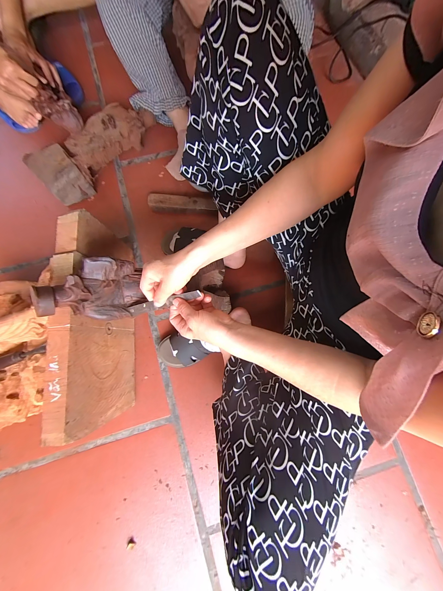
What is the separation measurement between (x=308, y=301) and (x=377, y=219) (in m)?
0.23

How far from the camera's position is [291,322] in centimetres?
41.7

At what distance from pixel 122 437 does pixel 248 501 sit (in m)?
0.38

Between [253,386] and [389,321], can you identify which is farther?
[253,386]

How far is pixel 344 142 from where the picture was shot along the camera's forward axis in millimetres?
228

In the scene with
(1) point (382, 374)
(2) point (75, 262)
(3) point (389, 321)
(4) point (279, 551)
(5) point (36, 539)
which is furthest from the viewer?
(5) point (36, 539)

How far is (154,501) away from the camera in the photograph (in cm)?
50.3

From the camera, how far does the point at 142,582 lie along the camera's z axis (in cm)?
47.1

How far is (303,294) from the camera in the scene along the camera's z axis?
39.0 cm

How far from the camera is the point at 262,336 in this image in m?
0.33

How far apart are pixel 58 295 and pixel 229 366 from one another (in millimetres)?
320

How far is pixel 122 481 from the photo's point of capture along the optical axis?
511 mm

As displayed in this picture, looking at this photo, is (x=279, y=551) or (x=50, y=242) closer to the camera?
(x=279, y=551)

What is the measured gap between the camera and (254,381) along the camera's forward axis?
0.40 metres

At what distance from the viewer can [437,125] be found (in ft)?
0.39

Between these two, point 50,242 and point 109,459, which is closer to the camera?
point 109,459

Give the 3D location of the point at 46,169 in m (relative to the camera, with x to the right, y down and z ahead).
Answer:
(-0.463, -0.333, 0.561)

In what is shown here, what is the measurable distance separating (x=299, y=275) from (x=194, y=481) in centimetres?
54.5

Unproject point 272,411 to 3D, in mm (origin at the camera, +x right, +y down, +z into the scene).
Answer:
(82, 186, 339)

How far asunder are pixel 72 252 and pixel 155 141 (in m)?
0.54

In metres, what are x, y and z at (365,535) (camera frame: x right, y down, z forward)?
(0.341, 0.566, 0.502)

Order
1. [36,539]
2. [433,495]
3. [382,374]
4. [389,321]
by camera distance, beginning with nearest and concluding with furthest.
1. [382,374]
2. [389,321]
3. [36,539]
4. [433,495]

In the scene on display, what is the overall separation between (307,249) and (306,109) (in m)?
0.20
